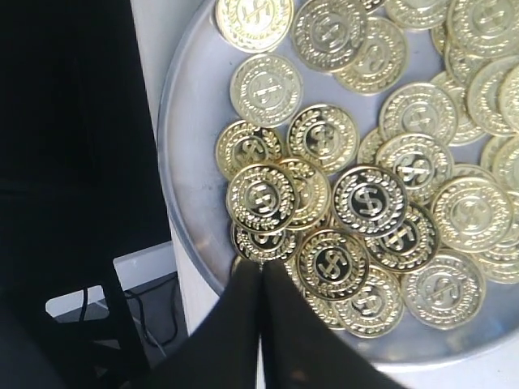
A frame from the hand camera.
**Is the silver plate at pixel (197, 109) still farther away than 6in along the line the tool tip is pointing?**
no

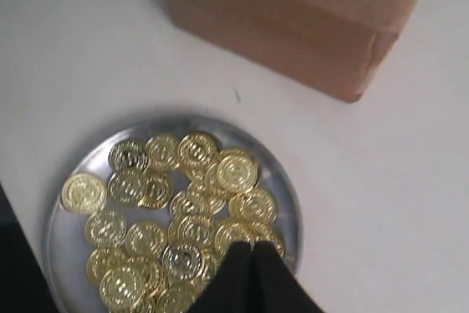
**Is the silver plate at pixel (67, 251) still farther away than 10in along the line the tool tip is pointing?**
no

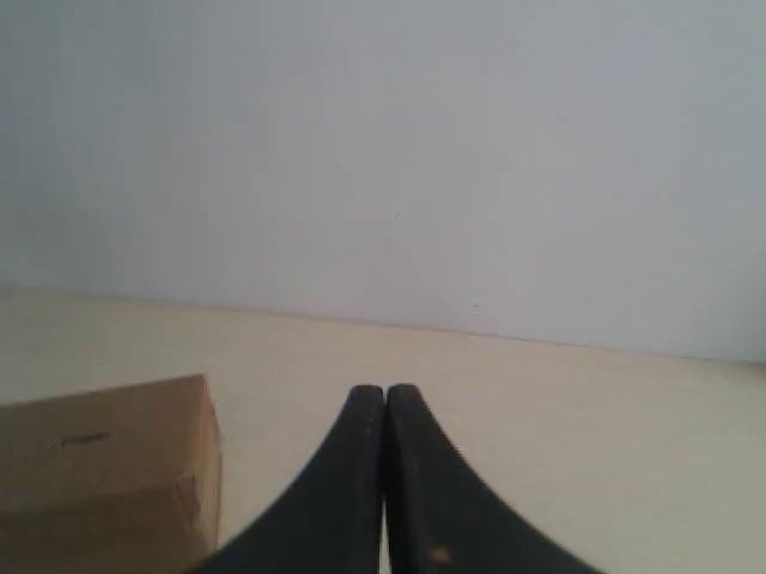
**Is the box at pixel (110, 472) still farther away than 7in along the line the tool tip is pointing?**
yes

